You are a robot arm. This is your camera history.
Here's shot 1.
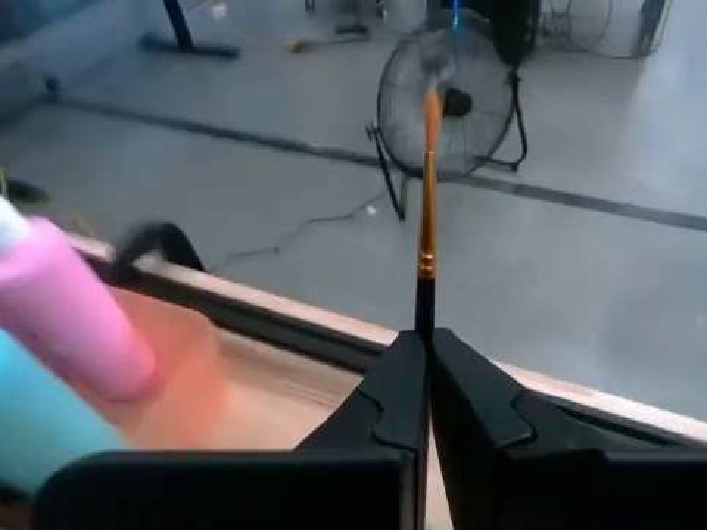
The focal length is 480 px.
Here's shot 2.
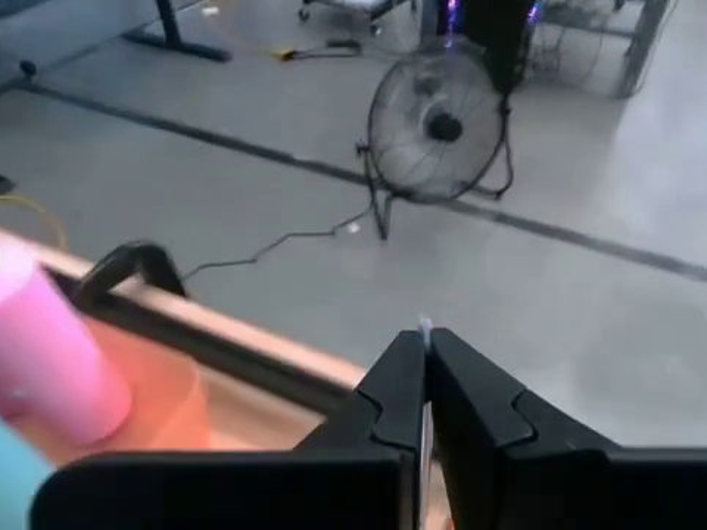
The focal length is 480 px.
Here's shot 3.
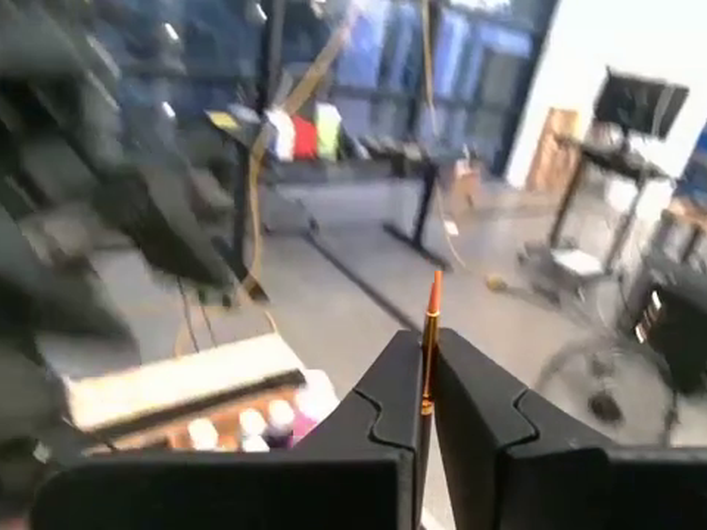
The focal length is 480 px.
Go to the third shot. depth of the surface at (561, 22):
4.70 m
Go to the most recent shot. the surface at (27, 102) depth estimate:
0.21 m
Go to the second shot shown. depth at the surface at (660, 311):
1.45 m
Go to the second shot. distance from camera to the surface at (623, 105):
2.37 m
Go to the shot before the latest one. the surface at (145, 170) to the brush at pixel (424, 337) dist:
2.13 m
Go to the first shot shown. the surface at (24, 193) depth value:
2.11 m
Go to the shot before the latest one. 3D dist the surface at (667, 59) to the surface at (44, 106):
3.45 m
